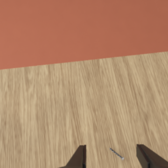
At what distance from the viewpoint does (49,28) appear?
152.1cm

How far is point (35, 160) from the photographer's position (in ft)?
0.879

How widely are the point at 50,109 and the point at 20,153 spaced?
8.3 cm

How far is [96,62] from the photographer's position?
0.342 m

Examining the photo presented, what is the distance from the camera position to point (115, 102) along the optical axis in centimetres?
31.2

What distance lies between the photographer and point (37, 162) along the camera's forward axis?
0.267 m

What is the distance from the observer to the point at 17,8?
1.586 metres

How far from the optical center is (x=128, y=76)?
0.334 m

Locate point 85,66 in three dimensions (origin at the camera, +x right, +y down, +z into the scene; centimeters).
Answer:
(0.3, -3.5, 33.8)

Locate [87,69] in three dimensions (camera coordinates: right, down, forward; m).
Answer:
(0.007, -0.028, 0.335)

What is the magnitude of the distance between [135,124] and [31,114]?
181mm

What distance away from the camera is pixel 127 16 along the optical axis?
162.9 centimetres

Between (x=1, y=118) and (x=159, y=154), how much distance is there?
27.0 cm
